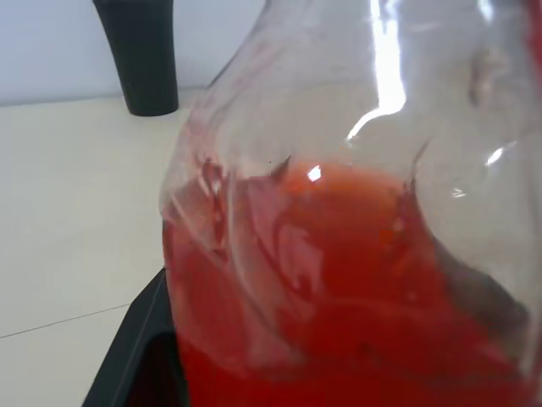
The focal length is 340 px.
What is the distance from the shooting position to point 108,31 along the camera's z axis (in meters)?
0.390

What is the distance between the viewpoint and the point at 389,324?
93 mm

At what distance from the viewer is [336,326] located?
82 mm

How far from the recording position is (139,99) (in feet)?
1.427

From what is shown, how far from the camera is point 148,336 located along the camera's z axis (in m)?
0.064

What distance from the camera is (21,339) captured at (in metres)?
0.188

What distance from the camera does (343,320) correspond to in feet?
0.280

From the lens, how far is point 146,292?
77 millimetres
